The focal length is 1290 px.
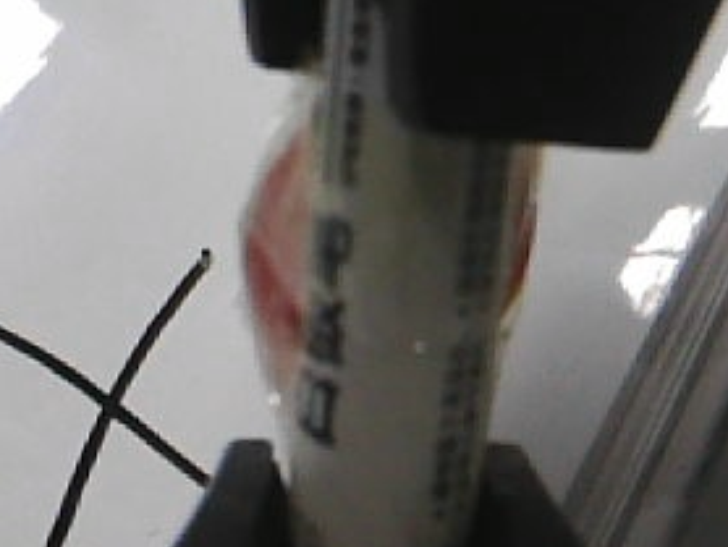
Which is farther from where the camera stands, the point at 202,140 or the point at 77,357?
the point at 202,140

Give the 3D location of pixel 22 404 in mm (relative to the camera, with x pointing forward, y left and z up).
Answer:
(218, 57, -21)

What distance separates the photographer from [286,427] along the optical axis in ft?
0.345

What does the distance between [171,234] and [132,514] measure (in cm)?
5.1

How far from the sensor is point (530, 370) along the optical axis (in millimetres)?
239

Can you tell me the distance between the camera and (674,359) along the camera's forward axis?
0.794 ft

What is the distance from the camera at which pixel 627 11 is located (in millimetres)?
86

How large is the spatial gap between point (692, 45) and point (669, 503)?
0.491 ft

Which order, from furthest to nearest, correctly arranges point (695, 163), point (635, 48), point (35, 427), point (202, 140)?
point (695, 163)
point (202, 140)
point (35, 427)
point (635, 48)

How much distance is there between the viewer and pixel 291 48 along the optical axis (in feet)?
0.343

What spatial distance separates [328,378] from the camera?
0.099 metres

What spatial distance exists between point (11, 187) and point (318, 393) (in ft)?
0.489

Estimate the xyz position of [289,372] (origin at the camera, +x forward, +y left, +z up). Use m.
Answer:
(0.107, 0.006, -0.008)

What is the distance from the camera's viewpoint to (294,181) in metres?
0.106

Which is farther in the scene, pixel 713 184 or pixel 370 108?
pixel 713 184

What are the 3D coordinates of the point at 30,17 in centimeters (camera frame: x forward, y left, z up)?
(25.0, 6.5, 5.0)

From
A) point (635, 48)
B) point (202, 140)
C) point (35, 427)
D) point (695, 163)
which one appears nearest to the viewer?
point (635, 48)

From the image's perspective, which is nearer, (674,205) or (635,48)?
(635,48)

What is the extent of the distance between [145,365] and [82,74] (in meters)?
0.061

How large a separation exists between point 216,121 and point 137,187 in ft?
0.069

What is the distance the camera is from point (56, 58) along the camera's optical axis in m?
0.247

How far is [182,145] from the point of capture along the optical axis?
245 millimetres
